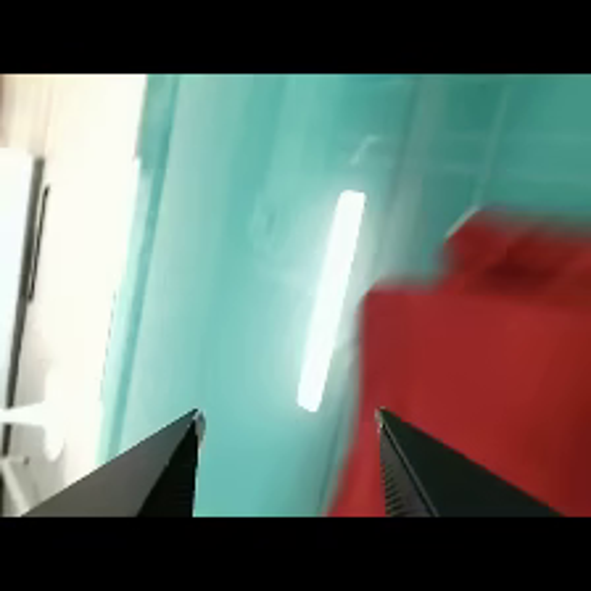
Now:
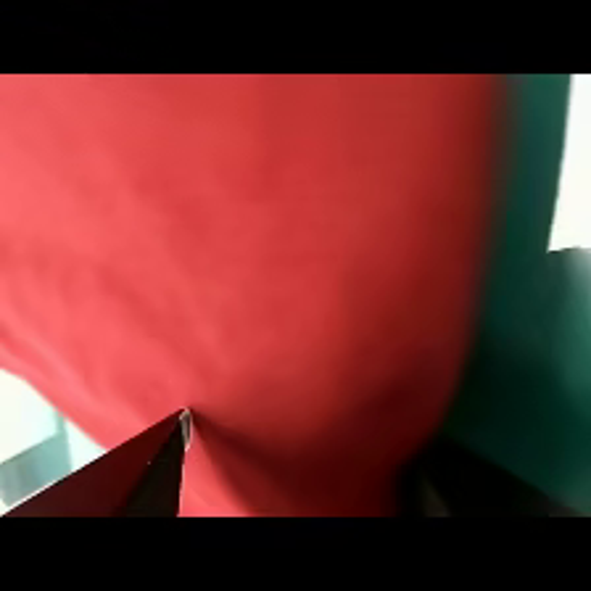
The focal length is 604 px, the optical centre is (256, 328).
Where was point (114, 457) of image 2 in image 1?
on the gripper
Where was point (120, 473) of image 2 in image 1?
on the gripper
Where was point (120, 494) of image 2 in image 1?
on the gripper
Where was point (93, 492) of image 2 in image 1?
on the gripper
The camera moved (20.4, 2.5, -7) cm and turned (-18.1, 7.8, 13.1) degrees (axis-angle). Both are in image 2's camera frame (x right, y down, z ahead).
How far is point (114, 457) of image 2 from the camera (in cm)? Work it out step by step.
In image 1: it moves with the camera, so can't triangulate
Estimated depth ≈ 13.3 cm
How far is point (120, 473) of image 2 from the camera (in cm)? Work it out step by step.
In image 1: it moves with the camera, so can't triangulate
Estimated depth ≈ 12.5 cm
